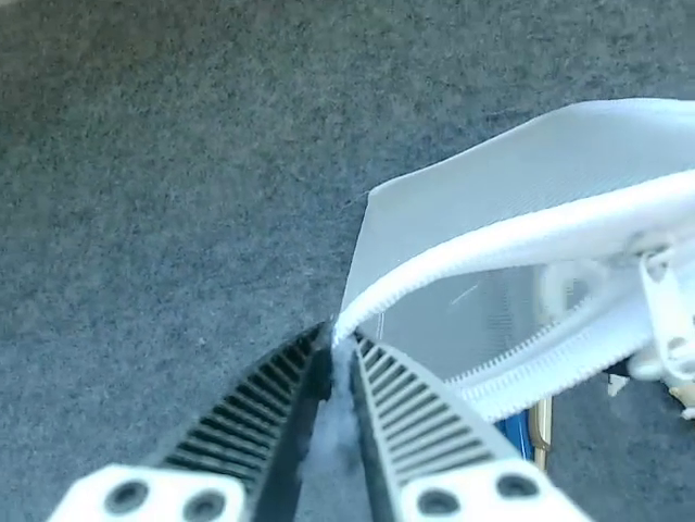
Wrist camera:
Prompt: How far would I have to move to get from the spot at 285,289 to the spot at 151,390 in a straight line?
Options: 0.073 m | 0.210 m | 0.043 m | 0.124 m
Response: 0.124 m

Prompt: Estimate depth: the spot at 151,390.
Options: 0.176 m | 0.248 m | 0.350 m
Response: 0.350 m

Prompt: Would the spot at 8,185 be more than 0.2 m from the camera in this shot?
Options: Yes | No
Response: Yes

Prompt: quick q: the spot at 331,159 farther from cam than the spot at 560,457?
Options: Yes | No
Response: Yes

